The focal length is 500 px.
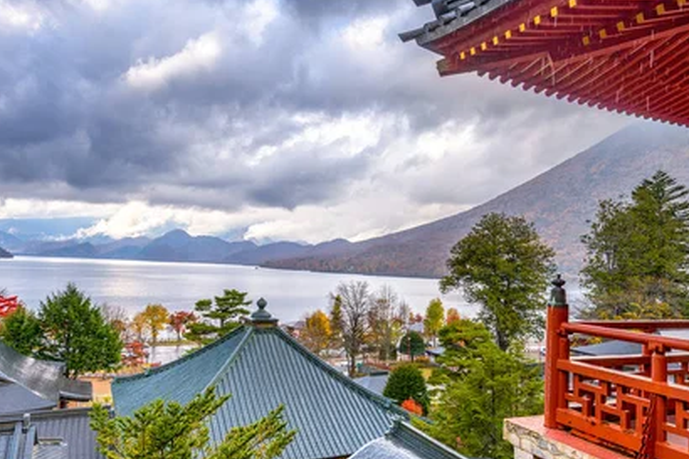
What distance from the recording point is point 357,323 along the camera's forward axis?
34.9 meters

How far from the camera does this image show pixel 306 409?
8442mm

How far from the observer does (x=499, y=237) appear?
23.4m

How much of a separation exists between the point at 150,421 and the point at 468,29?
300cm

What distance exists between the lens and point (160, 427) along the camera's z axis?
2791mm

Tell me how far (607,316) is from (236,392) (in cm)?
2099

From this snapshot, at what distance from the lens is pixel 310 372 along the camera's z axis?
9146 millimetres

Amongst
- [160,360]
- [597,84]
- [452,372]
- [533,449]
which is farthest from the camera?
[160,360]

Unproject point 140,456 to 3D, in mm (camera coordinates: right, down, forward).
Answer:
(-1178, 1308, 2832)

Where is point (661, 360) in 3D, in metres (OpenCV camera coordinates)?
(1.44, 0.60, 2.33)

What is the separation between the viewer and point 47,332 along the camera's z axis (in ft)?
83.5

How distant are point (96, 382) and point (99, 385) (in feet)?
3.47

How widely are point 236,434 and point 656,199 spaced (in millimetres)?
28694

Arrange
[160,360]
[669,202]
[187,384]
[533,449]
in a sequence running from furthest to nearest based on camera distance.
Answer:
[160,360]
[669,202]
[187,384]
[533,449]

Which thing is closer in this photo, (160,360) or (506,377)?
(506,377)

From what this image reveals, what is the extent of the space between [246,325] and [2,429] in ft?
15.2

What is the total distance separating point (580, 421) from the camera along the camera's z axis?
2697mm

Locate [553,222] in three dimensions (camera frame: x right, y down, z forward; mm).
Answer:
(31478, -928, 76931)

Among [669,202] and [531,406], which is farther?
[669,202]

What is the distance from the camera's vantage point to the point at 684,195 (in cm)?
2735

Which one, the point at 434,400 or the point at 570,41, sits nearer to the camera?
the point at 570,41

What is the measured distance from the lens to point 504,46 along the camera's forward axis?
3.12 m

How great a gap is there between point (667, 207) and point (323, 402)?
25313mm
